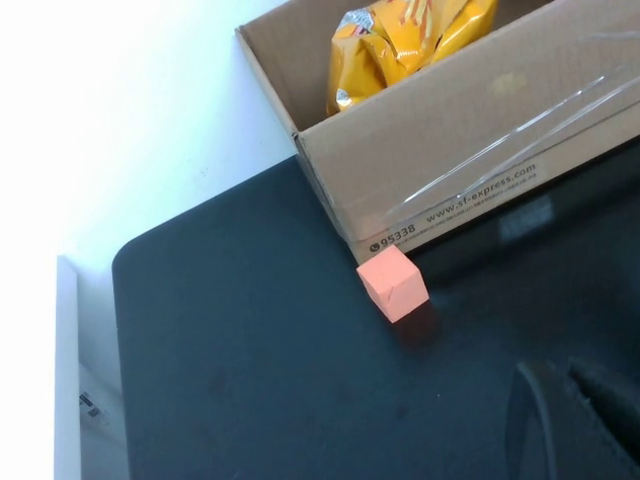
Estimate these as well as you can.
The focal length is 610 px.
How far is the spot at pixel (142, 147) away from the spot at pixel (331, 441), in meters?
I get 0.355 m.
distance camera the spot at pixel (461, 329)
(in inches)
The camera is 17.5 in from the spot at pixel (461, 329).
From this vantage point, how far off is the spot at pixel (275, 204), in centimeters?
That's 62.6 cm.
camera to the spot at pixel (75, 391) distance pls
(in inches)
Estimated at 22.1 in.
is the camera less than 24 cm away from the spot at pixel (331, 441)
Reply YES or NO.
NO
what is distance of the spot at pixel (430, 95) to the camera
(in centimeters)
I'd say 41.1 cm.
